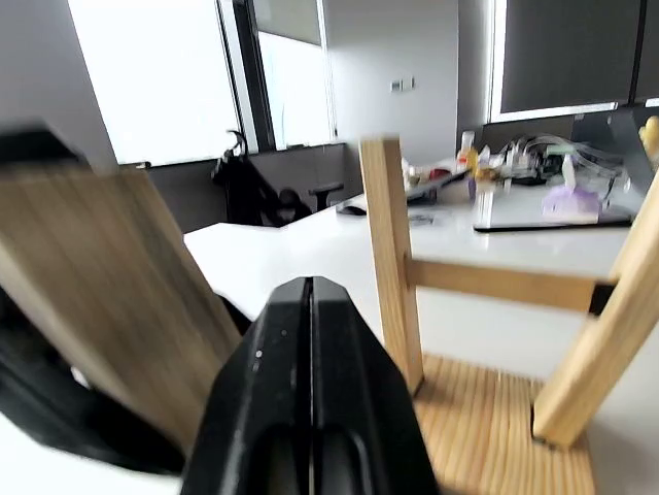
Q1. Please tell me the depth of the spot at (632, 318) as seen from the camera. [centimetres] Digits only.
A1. 12.0

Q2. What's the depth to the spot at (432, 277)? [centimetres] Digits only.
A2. 16.4

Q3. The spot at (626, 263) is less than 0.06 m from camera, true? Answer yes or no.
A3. no

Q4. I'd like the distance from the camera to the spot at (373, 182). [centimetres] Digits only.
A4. 16.0

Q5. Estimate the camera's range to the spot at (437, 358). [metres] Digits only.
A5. 0.232

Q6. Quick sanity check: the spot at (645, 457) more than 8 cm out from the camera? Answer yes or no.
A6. yes

